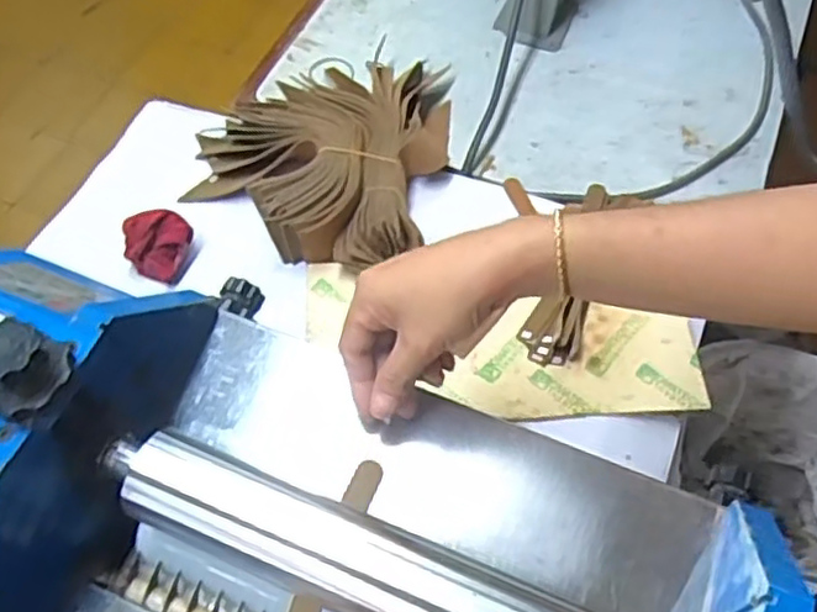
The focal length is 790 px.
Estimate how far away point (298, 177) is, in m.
0.71
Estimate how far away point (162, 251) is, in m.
0.67
